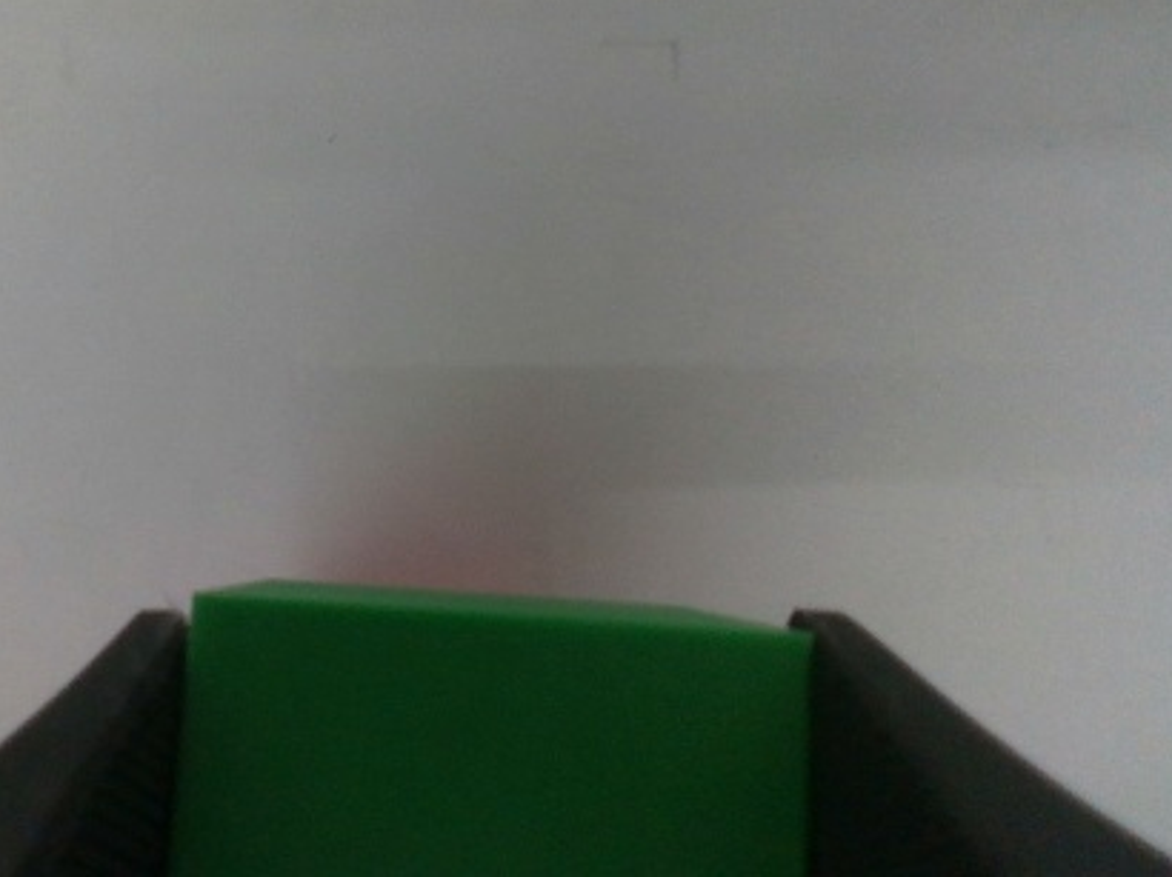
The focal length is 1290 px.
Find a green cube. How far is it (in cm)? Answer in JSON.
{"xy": [435, 732], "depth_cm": 10.7}
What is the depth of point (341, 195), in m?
0.240
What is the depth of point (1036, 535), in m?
0.231
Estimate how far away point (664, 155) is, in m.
0.244
